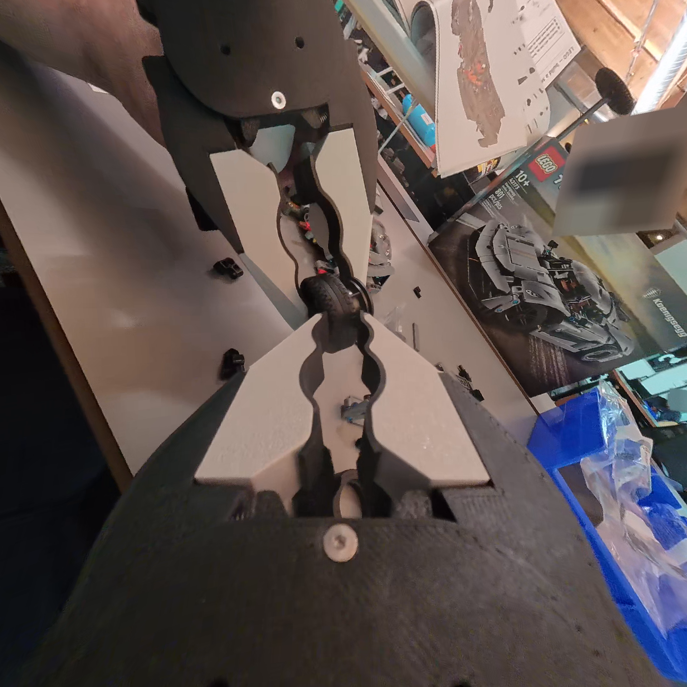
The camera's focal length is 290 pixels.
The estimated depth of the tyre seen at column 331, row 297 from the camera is 0.14 m.
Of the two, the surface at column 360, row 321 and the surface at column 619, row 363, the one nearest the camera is the surface at column 360, row 321.
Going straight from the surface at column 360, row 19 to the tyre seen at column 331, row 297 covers 0.51 m.
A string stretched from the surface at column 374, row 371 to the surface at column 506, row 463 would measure 0.05 m.
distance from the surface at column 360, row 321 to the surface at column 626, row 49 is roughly 6.86 m
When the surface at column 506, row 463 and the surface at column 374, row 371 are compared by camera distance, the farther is the surface at column 374, row 371.
